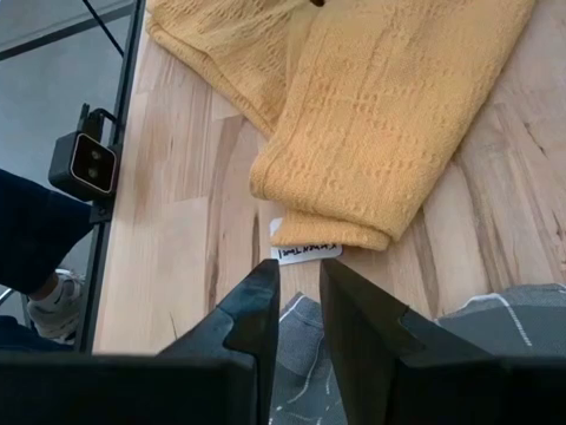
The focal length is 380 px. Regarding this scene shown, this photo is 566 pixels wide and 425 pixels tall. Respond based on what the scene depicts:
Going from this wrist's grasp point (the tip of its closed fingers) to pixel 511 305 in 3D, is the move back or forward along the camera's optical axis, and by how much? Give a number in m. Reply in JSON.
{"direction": "forward", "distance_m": 0.065}

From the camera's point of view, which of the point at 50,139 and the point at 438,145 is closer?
the point at 438,145

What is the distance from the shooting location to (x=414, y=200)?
23.7 centimetres

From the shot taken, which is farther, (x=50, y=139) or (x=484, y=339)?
(x=50, y=139)

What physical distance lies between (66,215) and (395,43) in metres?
0.685

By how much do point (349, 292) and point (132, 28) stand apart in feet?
1.490

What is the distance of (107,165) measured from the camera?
0.334m

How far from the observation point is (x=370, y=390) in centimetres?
7.0

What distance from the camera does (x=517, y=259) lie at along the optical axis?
0.223 m

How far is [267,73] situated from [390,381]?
29.7 cm

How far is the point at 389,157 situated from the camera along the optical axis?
24.6 cm

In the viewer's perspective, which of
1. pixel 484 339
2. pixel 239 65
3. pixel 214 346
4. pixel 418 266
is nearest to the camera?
pixel 214 346

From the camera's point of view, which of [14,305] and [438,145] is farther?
[14,305]

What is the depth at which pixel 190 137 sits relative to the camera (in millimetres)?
336

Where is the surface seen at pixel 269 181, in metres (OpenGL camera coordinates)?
(-0.009, 0.020, -0.246)

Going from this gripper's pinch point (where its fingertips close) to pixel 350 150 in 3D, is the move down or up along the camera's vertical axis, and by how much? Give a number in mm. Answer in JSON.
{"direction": "up", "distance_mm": 59}

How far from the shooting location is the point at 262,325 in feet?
0.216

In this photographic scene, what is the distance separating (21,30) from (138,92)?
2.183 meters

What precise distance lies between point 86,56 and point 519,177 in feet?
6.231

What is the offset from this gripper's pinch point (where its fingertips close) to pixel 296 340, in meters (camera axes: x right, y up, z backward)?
(0.002, -0.052, -0.102)

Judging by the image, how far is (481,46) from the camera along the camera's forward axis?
262mm

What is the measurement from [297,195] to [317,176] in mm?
18

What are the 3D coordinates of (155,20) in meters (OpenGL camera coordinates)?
(-0.138, 0.206, -0.404)

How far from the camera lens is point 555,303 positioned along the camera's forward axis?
17.3 centimetres

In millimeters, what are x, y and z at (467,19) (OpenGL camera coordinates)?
(128, 134, -271)

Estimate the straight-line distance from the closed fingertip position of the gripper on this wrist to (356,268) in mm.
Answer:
147

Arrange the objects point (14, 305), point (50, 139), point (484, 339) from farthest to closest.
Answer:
point (50, 139) → point (14, 305) → point (484, 339)
